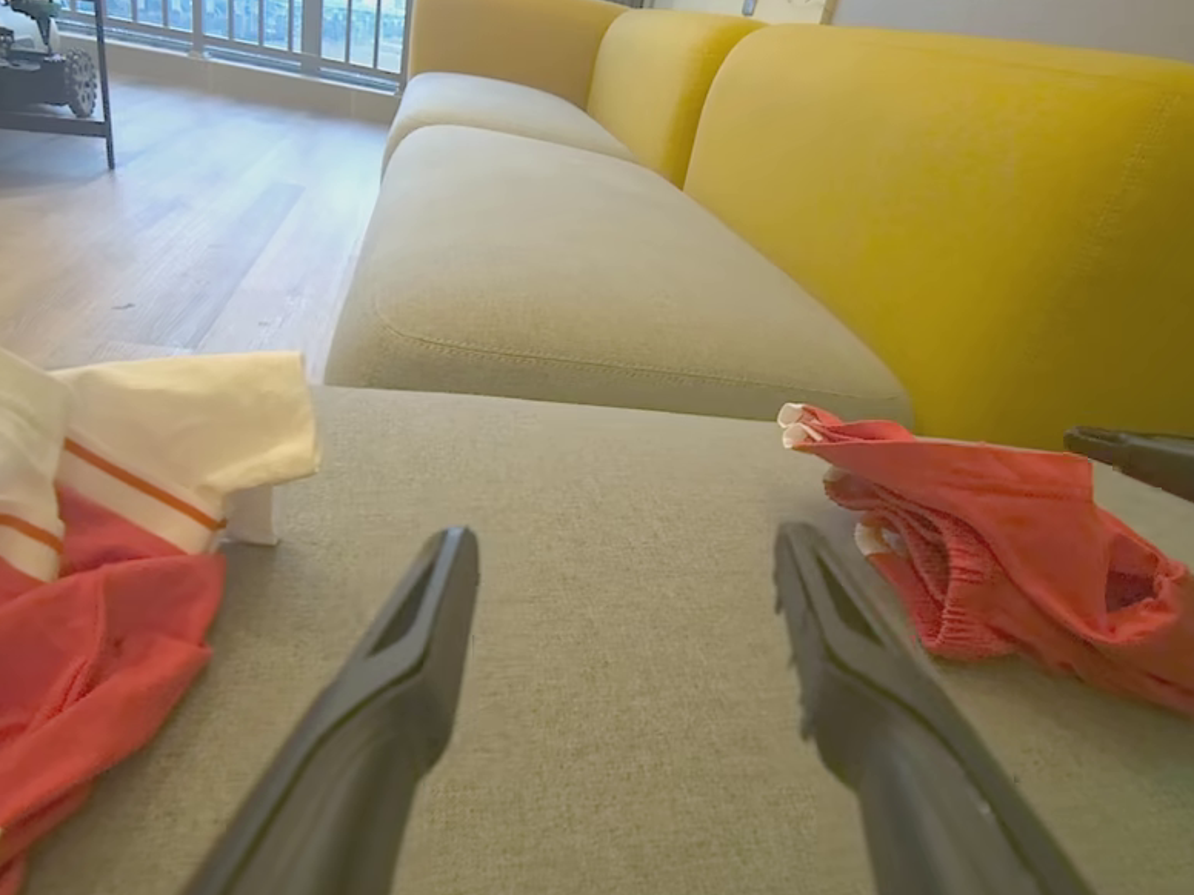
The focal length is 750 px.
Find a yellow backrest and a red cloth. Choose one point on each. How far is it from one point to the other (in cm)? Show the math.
Yellow backrest: at (1047, 209), depth ≈ 68.4 cm
Red cloth: at (1027, 578), depth ≈ 29.1 cm
Difference in the image plane ≈ 37.1 cm
Depth difference = 68.4 − 29.1 = 39.3 cm
Distance = √(difference in the image plane² + depth difference²) = √(37.1² + 39.3²) = 54.0 cm
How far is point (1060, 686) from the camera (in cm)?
31.1
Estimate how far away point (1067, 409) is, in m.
0.733
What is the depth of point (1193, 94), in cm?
62.3
